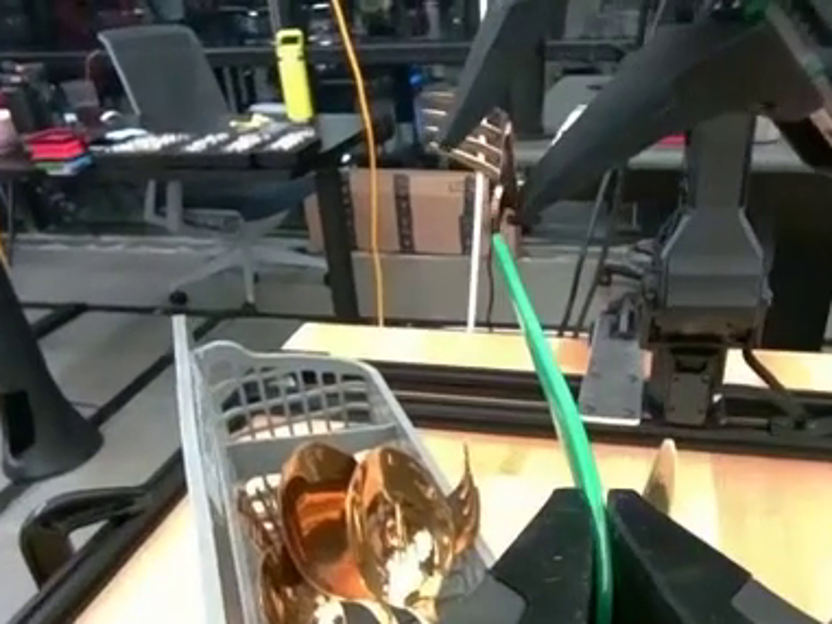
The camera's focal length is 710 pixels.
A ruler laid along the spoon seen at <400, 511> would read about 5.9 centimetres.
To grasp the spoon seen at <400, 511>, the gripper must open about 4.0 centimetres.
Looking through the camera, the spoon seen at <400, 511> is about 27.1 centimetres away.
